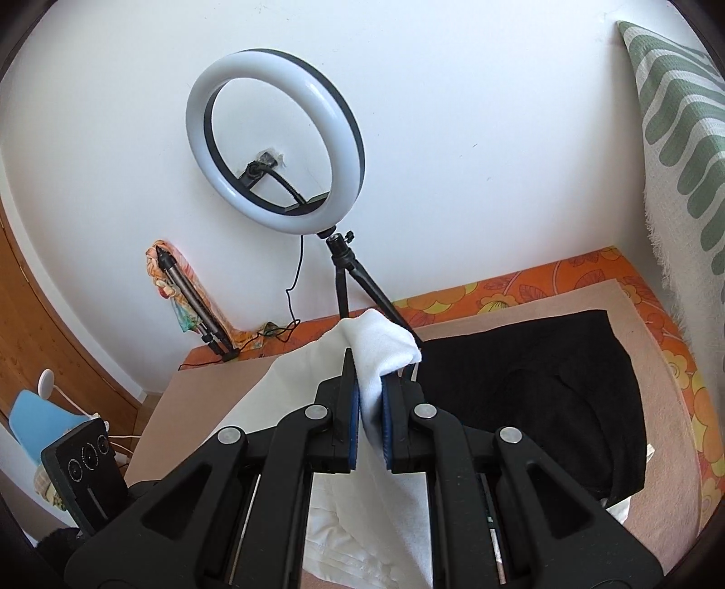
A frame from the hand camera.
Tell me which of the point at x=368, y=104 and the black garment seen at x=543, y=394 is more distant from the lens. the point at x=368, y=104
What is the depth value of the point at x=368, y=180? about 0.402 m
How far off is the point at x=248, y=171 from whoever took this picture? about 0.361 m
